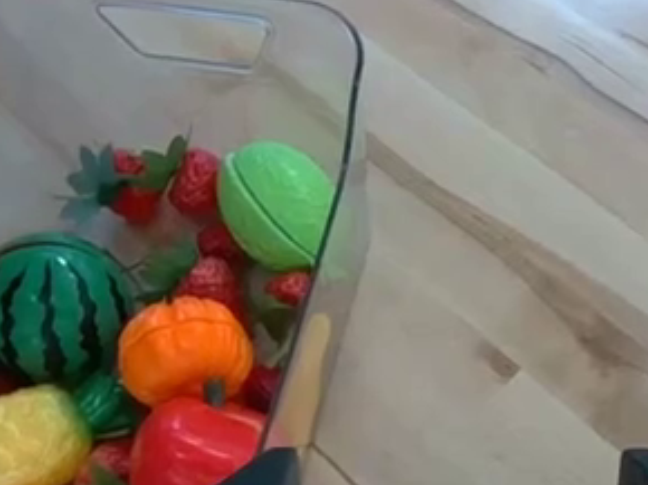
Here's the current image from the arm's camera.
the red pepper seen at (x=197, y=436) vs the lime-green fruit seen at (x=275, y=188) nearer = red pepper
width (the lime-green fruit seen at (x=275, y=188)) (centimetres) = 5.0
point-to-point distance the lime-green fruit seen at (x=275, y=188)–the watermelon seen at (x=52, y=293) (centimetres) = 9.9
